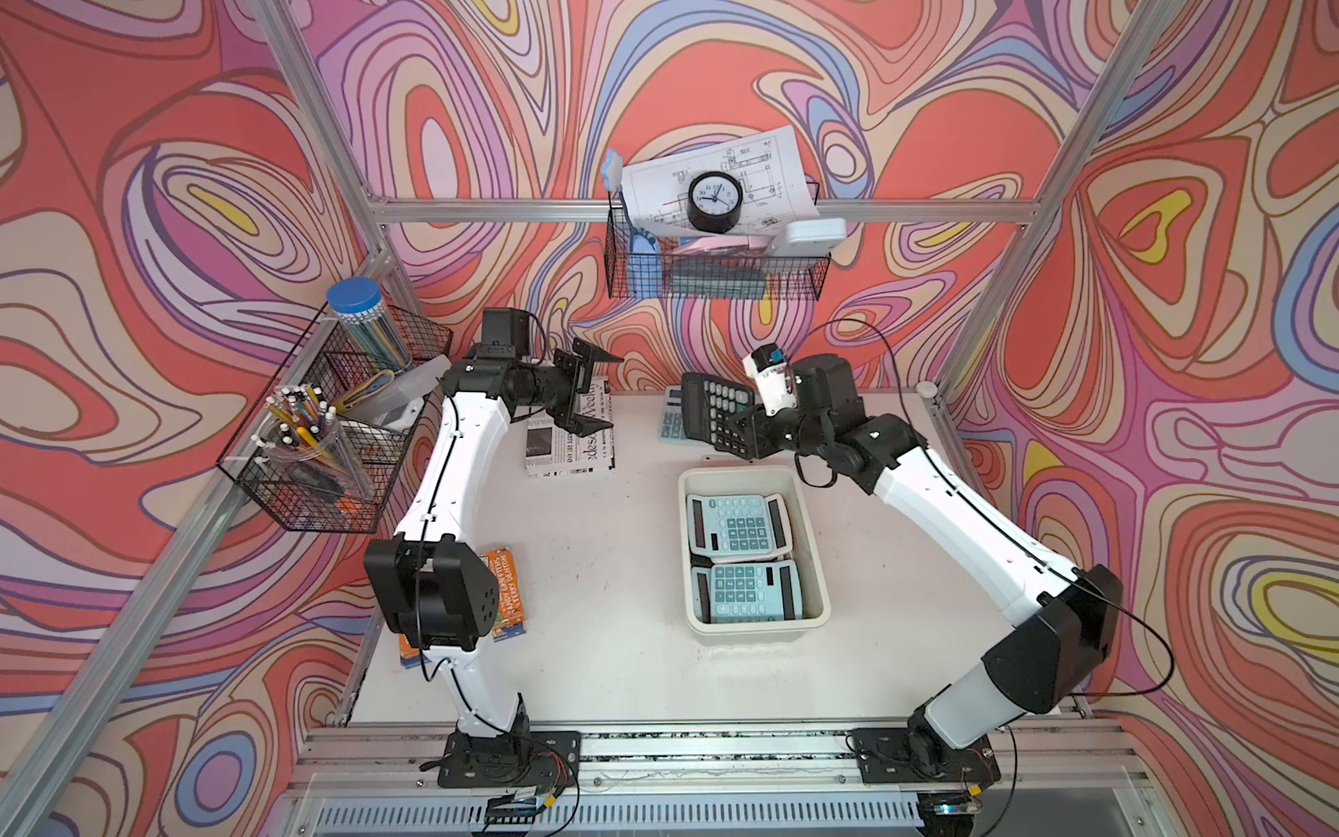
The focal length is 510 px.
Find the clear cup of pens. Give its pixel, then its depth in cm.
(302, 434), 57.3 cm
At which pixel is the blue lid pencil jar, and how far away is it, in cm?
(381, 340), 75.1 cm
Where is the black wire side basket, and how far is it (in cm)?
(325, 448), 62.6 cm
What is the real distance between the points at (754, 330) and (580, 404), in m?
0.421
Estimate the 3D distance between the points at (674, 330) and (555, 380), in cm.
49.4
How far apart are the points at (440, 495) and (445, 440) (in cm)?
6.6
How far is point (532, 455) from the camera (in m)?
1.060
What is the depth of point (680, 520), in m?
0.846
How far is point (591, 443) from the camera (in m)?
1.081
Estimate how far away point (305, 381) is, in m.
0.717
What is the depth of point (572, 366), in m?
0.715
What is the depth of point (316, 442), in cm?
61.2
